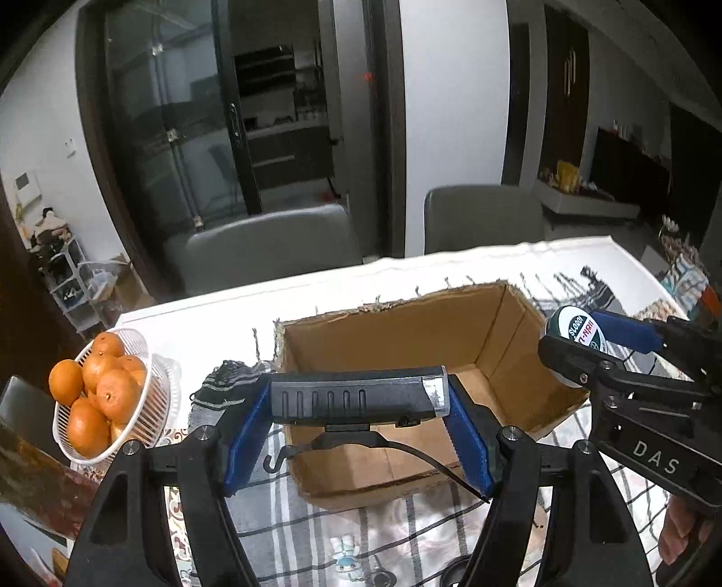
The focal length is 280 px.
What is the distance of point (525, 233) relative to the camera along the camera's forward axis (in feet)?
1.994

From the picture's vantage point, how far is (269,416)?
0.097 meters

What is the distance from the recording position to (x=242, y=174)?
114.6 centimetres

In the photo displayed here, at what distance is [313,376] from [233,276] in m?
0.494

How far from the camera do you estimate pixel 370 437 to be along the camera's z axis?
0.096 meters

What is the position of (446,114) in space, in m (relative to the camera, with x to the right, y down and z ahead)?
(0.417, -0.913, 1.032)

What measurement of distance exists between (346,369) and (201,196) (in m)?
1.353

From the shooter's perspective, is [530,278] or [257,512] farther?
[530,278]

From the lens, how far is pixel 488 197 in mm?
583

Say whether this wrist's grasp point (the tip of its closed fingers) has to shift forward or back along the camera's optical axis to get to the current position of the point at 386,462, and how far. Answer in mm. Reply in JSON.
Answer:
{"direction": "forward", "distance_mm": 140}

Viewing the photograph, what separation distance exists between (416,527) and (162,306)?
616 mm

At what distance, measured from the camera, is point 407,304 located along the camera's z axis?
0.247 metres

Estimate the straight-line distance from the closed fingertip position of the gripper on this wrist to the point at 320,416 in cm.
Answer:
3.8

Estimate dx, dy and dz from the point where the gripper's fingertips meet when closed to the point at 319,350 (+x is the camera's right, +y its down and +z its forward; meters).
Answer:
(-0.036, 0.007, 0.130)

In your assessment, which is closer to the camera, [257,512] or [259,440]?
[259,440]

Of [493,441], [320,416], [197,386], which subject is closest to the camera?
[493,441]

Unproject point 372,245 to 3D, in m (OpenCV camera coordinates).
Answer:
(0.095, -0.399, 1.765)

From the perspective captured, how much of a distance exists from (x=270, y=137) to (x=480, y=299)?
307.8 cm

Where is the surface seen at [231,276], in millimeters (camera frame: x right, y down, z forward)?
(-260, -64, 527)

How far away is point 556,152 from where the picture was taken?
189.5 centimetres

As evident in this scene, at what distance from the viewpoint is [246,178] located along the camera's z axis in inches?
45.90

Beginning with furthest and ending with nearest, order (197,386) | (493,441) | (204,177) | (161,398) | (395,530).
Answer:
(204,177), (197,386), (161,398), (395,530), (493,441)

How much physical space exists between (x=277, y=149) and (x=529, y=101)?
2730mm

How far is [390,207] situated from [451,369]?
118.4 centimetres

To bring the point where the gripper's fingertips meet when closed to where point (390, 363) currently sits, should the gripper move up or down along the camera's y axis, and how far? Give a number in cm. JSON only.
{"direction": "down", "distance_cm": 2.8}

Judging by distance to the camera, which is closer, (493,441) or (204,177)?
(493,441)

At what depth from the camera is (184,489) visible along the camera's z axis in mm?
47
